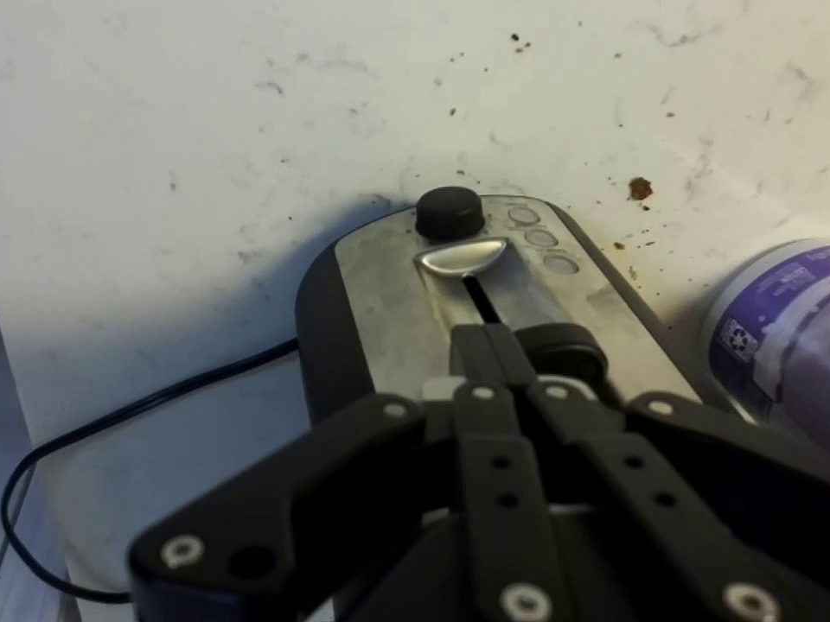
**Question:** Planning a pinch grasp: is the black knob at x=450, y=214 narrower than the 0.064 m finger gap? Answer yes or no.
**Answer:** yes

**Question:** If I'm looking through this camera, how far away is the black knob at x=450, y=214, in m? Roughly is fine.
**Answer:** 0.26 m

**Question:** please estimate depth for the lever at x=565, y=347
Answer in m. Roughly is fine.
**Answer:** 0.20 m

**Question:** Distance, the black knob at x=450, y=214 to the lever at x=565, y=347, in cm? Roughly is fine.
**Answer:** 8 cm

